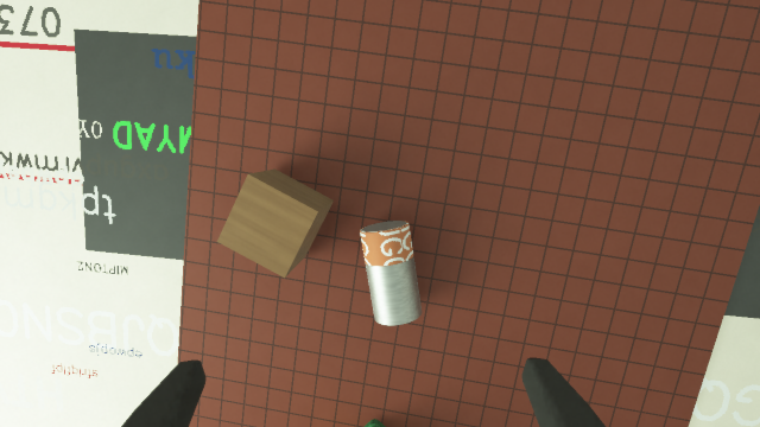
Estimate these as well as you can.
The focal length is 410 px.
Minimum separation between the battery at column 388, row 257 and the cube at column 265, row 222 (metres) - 0.021 m
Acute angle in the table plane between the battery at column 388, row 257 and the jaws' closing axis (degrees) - 80 degrees
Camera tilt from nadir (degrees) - 11 degrees
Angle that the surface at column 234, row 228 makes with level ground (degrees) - 0 degrees
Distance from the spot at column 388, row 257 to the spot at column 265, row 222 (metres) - 0.062 m
